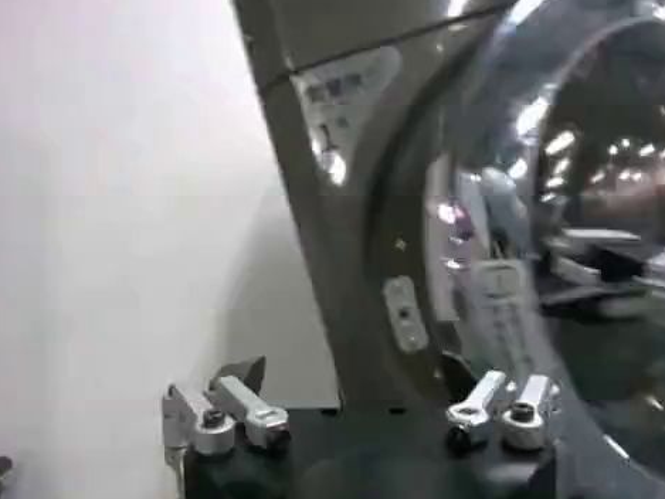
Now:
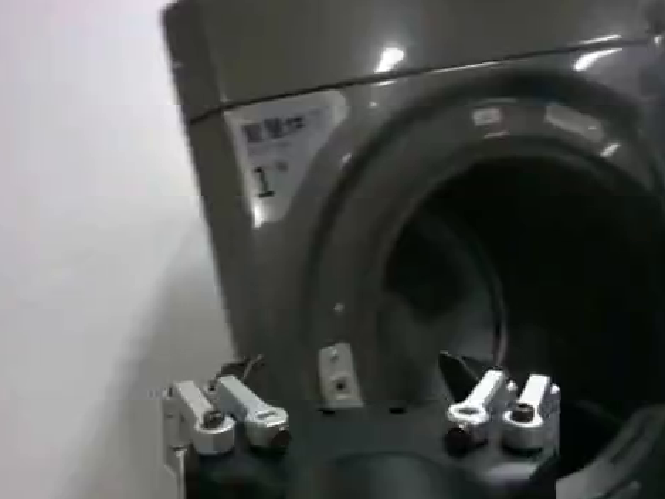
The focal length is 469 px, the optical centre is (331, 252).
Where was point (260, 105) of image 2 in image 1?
[322, 67]
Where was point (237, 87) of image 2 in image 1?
[300, 53]
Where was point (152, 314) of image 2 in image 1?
[245, 263]
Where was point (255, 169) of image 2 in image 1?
[320, 126]
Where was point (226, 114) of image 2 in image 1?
[292, 78]
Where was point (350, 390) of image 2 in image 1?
[413, 318]
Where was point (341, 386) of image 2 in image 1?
[404, 314]
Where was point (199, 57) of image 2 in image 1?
[266, 29]
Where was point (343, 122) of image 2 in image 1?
[397, 76]
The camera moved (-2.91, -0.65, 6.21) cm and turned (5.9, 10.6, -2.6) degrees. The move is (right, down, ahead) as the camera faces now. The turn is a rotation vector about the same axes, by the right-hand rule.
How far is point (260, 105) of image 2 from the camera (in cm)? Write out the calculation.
In image 1: (322, 67)
Lens distortion: small
With the camera's turn undone = (322, 67) rotated by (-5.9, -10.6, 2.6) degrees = (243, 116)
Shift in x = 243 - 260 = -17 px
Pixels from centre = 243 - 331 = -88 px
Depth = (focal length * move right - pixels from centre * move ahead) / shift = (469 * (-2.91) - (-88) * 6.21) / (-17) = (-1364.79 - (-546.48)) / (-17) = -818.31 / (-17) = 48.1 cm
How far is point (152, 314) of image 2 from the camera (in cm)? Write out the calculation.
In image 1: (245, 263)
Lens distortion: small
With the camera's turn undone = (245, 263) rotated by (-5.9, -10.6, 2.6) degrees = (148, 307)
Shift in y = 307 - 314 = -7 px, too small to triangulate
Estimated depth ~ 114.8 cm
